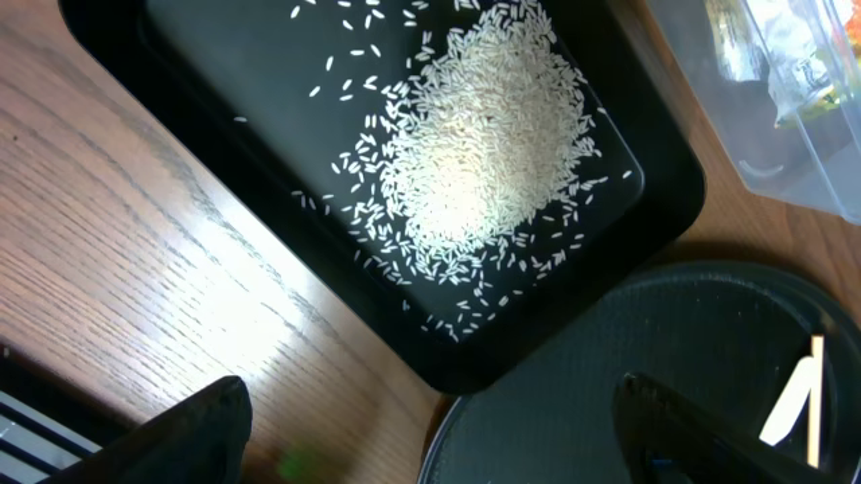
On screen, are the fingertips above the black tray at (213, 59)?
no
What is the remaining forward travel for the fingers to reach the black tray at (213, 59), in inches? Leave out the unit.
6.5
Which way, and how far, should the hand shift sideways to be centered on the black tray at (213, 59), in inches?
left 4.4
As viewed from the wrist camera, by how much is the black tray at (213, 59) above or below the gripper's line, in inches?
up 2.3
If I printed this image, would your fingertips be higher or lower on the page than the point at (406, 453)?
higher
